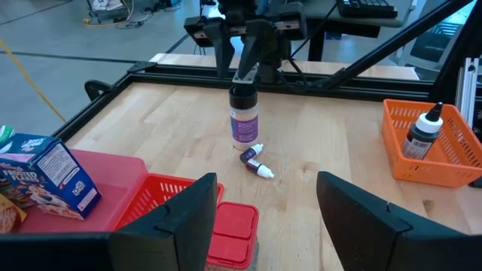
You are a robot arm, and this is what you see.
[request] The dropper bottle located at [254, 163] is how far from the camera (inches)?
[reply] 15.4 inches
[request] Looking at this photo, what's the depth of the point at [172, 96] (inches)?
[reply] 23.1 inches
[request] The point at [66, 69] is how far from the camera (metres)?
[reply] 2.647 metres
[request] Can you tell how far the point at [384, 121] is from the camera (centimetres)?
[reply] 43.8 centimetres
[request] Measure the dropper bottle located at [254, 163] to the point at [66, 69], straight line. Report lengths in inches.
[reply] 121.4 inches
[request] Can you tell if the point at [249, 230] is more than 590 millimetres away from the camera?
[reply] no
